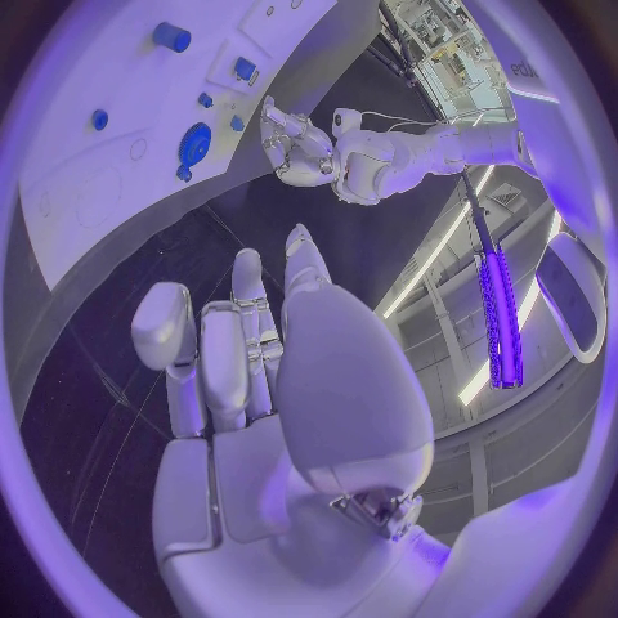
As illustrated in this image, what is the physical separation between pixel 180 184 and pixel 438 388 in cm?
310.1

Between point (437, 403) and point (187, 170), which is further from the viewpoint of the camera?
point (437, 403)

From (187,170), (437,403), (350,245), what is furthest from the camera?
(437,403)

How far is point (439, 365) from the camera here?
2.225 metres

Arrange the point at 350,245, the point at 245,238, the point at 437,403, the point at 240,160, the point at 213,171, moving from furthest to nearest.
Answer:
the point at 437,403
the point at 350,245
the point at 245,238
the point at 240,160
the point at 213,171

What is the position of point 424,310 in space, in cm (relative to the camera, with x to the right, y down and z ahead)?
(205.2, 2.8, 252.3)

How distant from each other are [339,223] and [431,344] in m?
2.463

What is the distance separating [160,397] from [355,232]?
1328 millimetres

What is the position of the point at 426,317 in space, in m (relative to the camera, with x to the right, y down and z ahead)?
(2.079, 0.115, 2.484)

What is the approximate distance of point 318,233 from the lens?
1106 mm

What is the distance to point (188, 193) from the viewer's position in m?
0.277

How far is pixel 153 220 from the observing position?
0.724ft

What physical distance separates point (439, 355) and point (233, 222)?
3117mm

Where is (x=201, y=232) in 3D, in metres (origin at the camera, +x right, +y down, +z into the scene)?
(-0.473, -0.285, 0.697)

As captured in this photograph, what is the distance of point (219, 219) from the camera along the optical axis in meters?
0.756

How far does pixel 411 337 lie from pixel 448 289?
0.994m

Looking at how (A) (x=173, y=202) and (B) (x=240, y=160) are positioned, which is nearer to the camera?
(A) (x=173, y=202)

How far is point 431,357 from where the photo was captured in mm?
2355

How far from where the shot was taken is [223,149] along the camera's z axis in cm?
28.1

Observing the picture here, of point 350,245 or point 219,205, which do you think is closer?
point 219,205

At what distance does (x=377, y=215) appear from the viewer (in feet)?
3.574

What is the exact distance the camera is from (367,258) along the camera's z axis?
1210 millimetres

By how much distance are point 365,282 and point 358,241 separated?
0.886 ft
